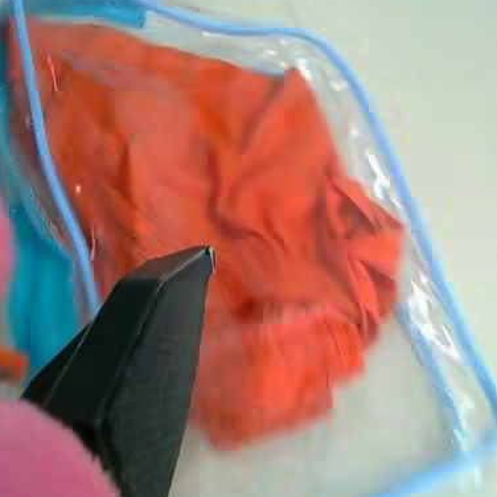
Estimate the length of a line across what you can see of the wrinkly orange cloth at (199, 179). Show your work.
True size ≈ 20.0 cm
Edges: (97, 25), (335, 384)
Apparent size = √((335 − 97)² + (384 − 25)²) = 431 px
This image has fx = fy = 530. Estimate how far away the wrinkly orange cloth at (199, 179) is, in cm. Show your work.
Distance from the camera = focal length × true size / apparent size = 530 × 20.0 / 431 = 24.6 cm
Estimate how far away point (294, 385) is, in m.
0.215
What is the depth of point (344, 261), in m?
0.259
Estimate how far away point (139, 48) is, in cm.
25.4
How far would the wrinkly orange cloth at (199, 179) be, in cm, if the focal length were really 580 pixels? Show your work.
Distance from the camera = focal length × true size / apparent size = 580 × 20.0 / 431 = 26.9 cm
